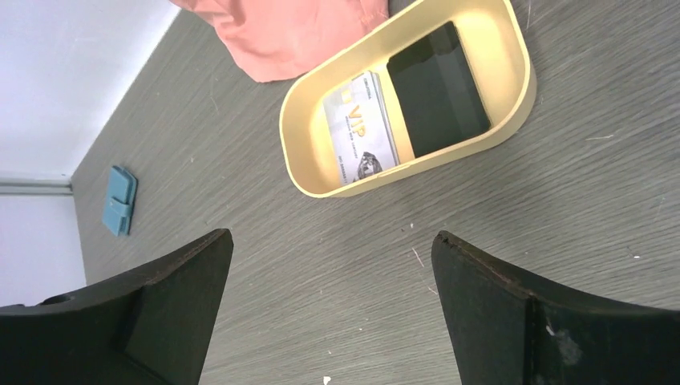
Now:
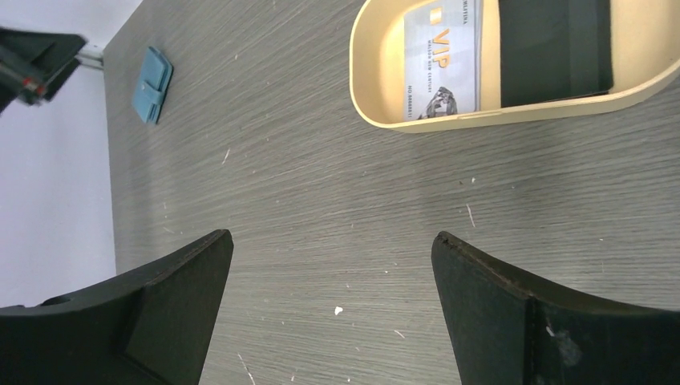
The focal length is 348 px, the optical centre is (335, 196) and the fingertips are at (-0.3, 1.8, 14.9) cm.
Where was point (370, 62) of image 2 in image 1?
[302, 142]
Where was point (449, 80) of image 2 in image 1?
[369, 145]
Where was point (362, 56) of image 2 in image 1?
[293, 140]
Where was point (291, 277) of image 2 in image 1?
[276, 357]
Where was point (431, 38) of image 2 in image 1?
[346, 114]
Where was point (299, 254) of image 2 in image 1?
[280, 332]
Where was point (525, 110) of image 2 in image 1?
[434, 156]
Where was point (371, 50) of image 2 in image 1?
[301, 132]
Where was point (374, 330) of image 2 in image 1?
out of view
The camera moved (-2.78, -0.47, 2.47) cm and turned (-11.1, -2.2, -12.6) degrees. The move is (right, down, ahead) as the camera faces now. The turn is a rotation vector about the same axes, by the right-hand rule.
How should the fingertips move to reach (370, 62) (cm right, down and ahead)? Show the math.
Match in image 1: (302, 142)
Lens distortion: small
Without the rotation = (302, 142) rotated by (11.1, 2.2, 12.6) degrees = (335, 66)
Shift in x = 335 − 370 = -35 px
Pixels from centre = 335 − 335 = 0 px
Depth = (focal length × move right − pixels from centre × move ahead) ÷ shift = (348 × (-2.78) − 0 × 2.47) ÷ (-35) = (-967.44 − 0) ÷ (-35) = -967.44 ÷ (-35) = 27.6 cm
Right of the camera = (x − centre x) × depth ÷ focal length = (370 − 335) × 27.6 ÷ 348 = 2.8 cm
Down from the camera = (y − centre y) × depth ÷ focal length = (62 − 196) × 27.6 ÷ 348 = -10.6 cm
Offset = (right, down, depth) − fingertips = (2.8, -10.6, 27.6) − (-0.3, 1.8, 14.9) = (3.1, -12.4, 12.7) cm
Between the fingers? no
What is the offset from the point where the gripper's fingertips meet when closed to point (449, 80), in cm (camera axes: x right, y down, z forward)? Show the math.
Match in image 1: (369, 145)
Lens distortion: small
Without the rotation = (369, 145) rotated by (11.1, 2.2, 12.6) degrees = (403, 84)
Shift in x = 403 − 449 = -46 px
Pixels from centre = 403 − 335 = 68 px
Depth = (focal length × move right − pixels from centre × move ahead) ÷ shift = (348 × (-2.78) − 68 × 2.47) ÷ (-46) = (-967.44 − 167.96) ÷ (-46) = -1135.4 ÷ (-46) = 24.7 cm
Right of the camera = (x − centre x) × depth ÷ focal length = (449 − 335) × 24.7 ÷ 348 = 8.1 cm
Down from the camera = (y − centre y) × depth ÷ focal length = (80 − 196) × 24.7 ÷ 348 = -8.2 cm
Offset = (right, down, depth) − fingertips = (8.1, -8.2, 24.7) − (-0.3, 1.8, 14.9) = (8.4, -10.0, 9.8) cm
Between the fingers? no
